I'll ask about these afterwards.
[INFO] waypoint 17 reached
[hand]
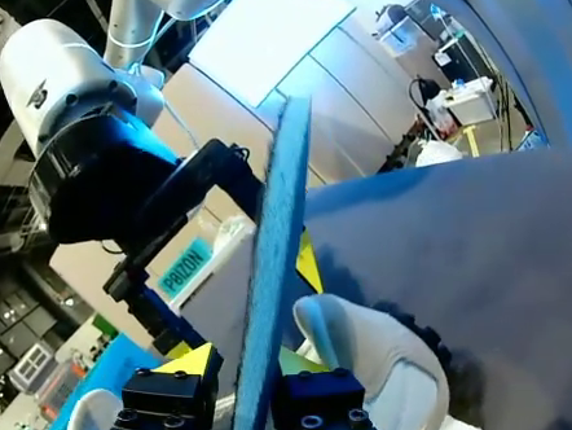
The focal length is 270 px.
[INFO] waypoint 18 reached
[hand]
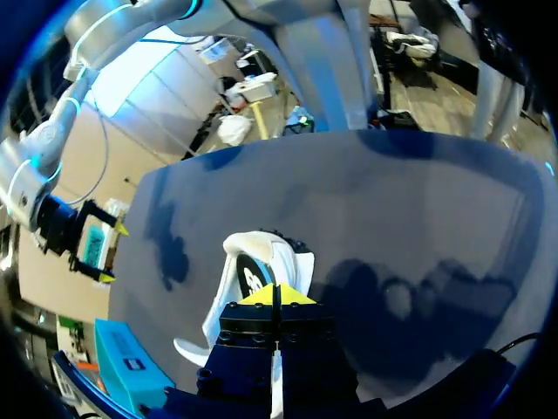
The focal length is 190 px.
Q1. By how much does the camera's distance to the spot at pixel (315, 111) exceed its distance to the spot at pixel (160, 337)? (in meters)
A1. 0.32m

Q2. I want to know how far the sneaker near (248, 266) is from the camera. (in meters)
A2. 0.19m

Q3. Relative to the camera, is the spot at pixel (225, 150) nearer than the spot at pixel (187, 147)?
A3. yes

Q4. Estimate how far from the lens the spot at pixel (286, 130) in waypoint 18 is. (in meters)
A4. 1.05m

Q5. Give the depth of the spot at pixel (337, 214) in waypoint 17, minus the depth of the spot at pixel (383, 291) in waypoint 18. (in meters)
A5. 0.30m

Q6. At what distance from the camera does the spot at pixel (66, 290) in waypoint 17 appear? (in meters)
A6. 5.04m

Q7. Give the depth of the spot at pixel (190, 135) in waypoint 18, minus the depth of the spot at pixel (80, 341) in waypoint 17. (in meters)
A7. -2.75m

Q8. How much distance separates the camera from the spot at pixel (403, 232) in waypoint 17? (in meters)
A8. 0.30m

